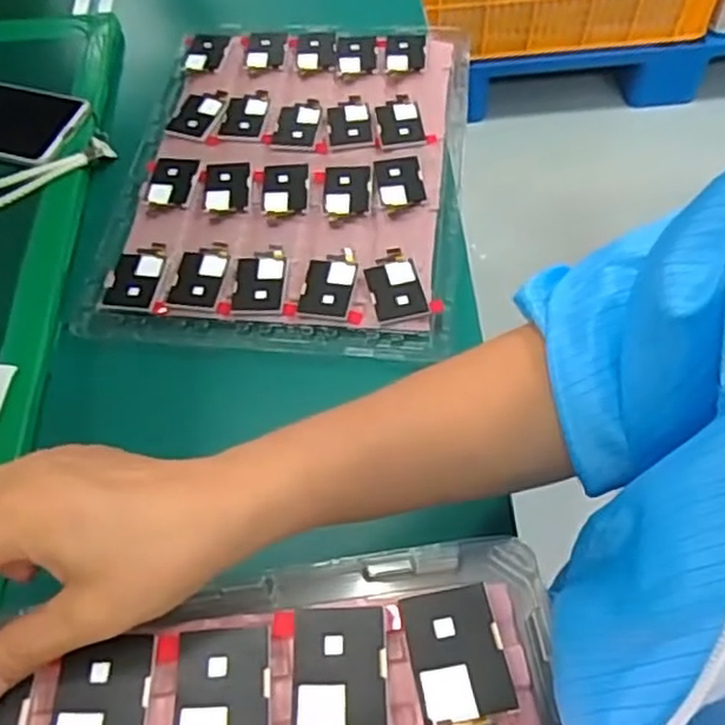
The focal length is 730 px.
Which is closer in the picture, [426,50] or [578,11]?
[426,50]

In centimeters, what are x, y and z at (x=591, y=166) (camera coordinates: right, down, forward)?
(50.5, -43.2, 163.8)

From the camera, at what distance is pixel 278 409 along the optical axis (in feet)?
1.523

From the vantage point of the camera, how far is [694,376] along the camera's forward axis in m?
0.267

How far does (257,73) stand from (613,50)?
1187 millimetres

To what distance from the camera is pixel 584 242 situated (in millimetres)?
1522

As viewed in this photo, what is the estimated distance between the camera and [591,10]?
57.49 inches

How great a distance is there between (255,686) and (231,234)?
337mm

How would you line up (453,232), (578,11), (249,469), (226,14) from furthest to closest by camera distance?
(578,11), (226,14), (453,232), (249,469)

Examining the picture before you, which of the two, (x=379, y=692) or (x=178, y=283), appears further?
(x=178, y=283)

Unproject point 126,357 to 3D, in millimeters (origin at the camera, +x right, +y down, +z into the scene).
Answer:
(-155, -3, 477)

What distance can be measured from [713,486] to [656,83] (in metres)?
1.610

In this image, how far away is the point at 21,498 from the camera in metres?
0.254

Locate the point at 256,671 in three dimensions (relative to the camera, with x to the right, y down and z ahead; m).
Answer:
(-0.040, 0.116, 0.272)

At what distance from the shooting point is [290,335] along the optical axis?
0.484m

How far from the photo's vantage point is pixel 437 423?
0.313 meters

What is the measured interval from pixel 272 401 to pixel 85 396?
0.120m

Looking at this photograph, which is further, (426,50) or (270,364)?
(426,50)

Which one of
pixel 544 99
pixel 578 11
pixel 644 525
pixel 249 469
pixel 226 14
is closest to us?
pixel 644 525

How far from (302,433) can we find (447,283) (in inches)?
8.87

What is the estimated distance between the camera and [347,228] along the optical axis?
524 mm

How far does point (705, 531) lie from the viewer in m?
0.228

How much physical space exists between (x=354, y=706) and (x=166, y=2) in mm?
966
